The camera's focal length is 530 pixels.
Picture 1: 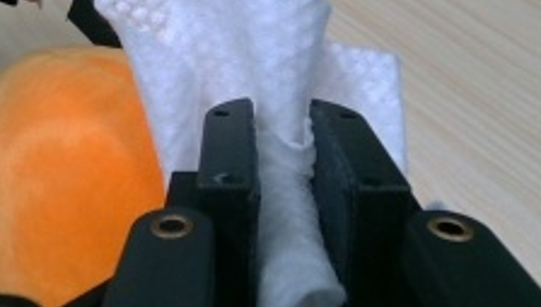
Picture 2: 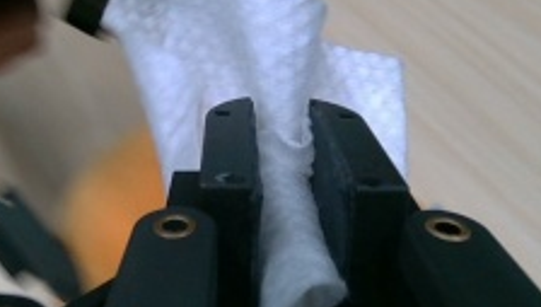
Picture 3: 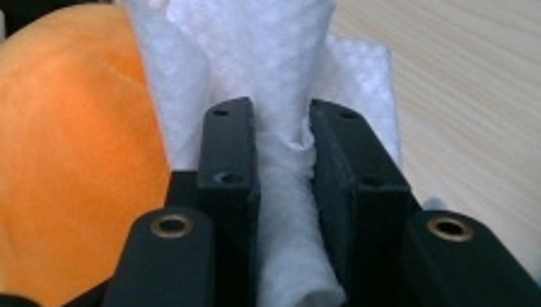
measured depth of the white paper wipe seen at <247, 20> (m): 0.129
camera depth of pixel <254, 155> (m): 0.084
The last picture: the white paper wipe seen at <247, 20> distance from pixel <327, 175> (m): 0.055
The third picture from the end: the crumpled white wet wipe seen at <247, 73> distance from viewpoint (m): 0.121
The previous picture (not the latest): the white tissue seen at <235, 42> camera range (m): 0.125
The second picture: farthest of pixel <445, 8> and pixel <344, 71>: pixel <445, 8>
